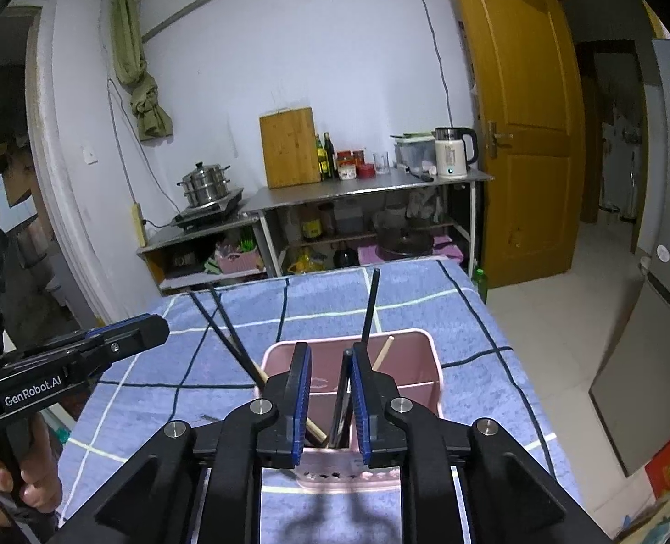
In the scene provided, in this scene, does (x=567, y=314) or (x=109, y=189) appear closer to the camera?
(x=109, y=189)

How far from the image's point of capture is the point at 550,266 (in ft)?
4.858

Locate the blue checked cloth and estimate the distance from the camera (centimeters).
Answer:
(284, 304), 54.9 centimeters

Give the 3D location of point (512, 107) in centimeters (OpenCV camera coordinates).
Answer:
(89.7, -83.7, 103.0)

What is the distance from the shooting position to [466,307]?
17.25 inches

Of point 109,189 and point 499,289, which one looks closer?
point 109,189

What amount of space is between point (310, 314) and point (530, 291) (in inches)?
61.17

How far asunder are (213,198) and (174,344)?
1.025 m

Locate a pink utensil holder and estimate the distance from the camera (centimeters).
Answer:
[417,363], 24.4 centimeters

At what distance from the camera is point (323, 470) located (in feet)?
0.686

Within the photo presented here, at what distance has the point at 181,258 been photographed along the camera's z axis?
1.422m

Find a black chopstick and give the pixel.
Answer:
[371,308]

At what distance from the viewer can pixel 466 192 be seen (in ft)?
4.582

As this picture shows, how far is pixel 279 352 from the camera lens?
25.3 cm

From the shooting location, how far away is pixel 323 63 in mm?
1268

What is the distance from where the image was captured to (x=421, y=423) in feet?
0.229

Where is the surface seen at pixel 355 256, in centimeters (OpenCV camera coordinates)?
(12.1, -9.4, 167.1)

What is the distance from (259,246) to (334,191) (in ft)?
1.412

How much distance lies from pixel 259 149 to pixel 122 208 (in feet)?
2.773

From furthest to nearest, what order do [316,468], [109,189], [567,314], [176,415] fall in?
[567,314] > [109,189] > [176,415] > [316,468]
